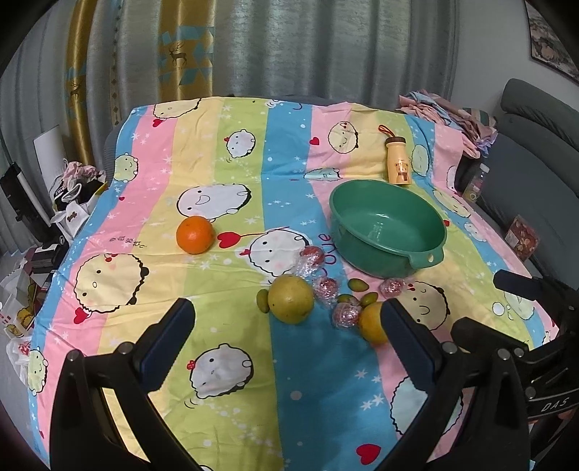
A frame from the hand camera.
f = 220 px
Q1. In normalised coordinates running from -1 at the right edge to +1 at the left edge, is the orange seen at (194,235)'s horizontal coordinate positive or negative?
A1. positive

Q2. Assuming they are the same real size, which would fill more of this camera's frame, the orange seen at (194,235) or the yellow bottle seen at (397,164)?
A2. the orange

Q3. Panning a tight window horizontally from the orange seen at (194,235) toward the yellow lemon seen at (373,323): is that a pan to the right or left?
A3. right

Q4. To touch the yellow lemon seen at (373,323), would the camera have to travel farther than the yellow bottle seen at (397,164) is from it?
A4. no

